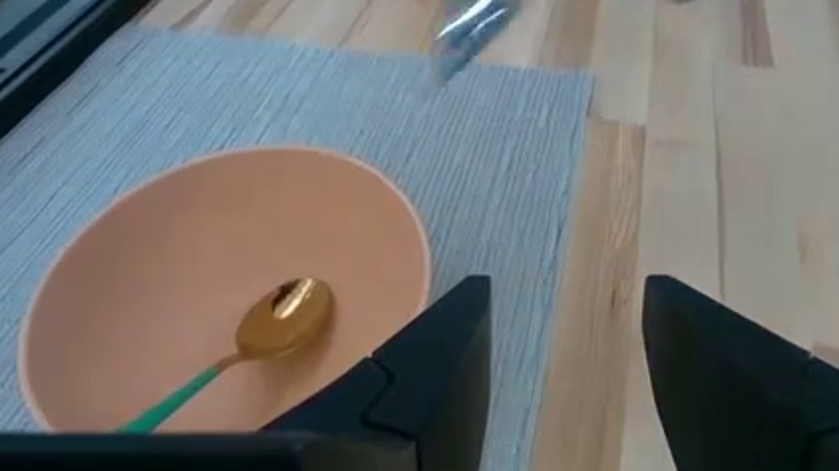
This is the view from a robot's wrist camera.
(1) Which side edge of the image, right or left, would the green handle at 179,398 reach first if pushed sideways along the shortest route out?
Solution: left
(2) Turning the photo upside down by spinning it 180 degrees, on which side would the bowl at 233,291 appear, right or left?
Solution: right
